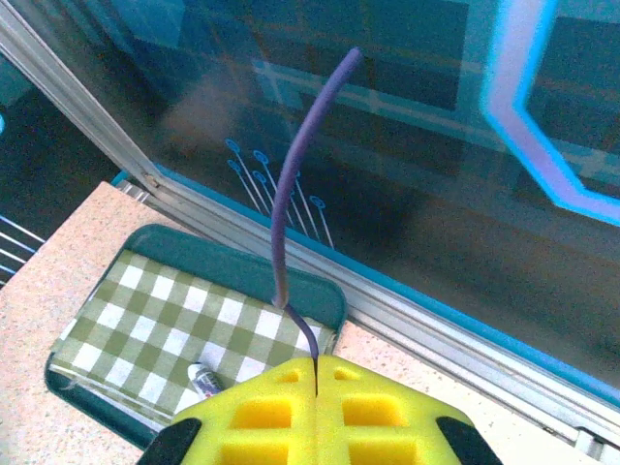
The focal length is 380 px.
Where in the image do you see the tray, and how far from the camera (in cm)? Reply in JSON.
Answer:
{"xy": [137, 310], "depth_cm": 44.0}

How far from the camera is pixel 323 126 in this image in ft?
0.82

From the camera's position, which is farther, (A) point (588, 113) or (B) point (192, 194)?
(B) point (192, 194)

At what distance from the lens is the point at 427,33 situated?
5.96 inches

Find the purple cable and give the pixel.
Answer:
(279, 218)

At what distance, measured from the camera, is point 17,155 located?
1.557ft

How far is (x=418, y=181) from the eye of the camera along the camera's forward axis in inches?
9.49

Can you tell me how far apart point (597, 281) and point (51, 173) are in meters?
0.61

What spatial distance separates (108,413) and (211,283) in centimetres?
16.7

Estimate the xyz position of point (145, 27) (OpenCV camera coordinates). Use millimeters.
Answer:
(-123, -155, 279)

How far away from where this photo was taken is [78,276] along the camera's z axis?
0.50 meters

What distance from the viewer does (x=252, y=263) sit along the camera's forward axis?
1.419 feet

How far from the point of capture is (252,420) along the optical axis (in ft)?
0.24

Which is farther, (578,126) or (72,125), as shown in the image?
(72,125)

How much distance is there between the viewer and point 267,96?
0.853ft

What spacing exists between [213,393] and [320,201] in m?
0.21

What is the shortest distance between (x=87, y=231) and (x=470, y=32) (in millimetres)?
548

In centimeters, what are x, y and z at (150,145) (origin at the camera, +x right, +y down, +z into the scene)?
(-22.4, -12.6, 52.5)

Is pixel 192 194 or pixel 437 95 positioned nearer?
pixel 437 95
